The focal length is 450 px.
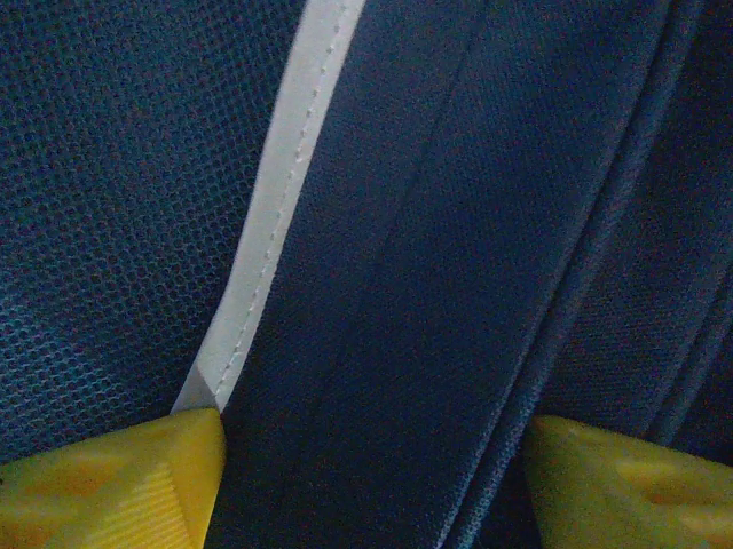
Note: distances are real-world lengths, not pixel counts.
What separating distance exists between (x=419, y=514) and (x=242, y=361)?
0.05m

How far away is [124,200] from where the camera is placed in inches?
3.45

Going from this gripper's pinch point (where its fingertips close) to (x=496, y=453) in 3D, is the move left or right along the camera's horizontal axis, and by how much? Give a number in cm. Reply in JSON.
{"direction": "right", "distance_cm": 2.3}

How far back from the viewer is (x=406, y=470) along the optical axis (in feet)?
0.28

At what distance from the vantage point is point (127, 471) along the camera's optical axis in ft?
0.22

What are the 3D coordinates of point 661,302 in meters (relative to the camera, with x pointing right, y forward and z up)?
(0.062, 0.093, -0.006)

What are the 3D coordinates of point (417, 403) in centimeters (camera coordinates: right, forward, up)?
(1.0, 8.7, -2.5)

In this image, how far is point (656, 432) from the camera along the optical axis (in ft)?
0.30

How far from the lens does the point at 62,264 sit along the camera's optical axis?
0.09 m

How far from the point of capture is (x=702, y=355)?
9.2cm

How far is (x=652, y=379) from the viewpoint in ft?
0.30

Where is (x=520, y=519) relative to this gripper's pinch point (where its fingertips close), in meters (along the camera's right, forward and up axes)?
(0.031, 0.000, -0.018)

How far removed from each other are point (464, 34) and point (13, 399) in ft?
0.37

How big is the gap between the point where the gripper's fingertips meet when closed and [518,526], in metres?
0.04

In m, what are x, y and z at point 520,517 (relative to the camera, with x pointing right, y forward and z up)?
(0.032, 0.093, -0.051)

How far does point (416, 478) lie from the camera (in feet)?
0.28

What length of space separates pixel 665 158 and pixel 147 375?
4.60 inches

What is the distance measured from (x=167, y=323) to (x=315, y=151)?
46 millimetres

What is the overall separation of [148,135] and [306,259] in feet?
0.13

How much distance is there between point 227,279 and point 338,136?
37 mm

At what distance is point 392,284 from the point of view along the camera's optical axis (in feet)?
0.29
